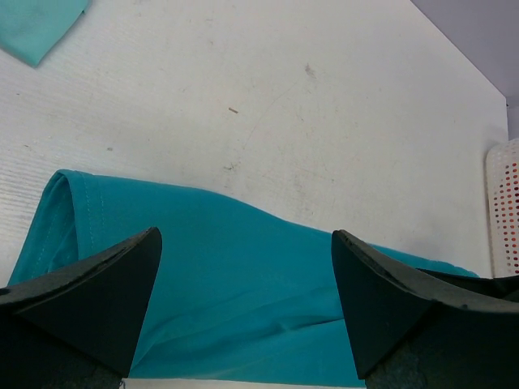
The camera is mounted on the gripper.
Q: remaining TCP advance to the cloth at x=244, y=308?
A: Close to 1.8 centimeters.
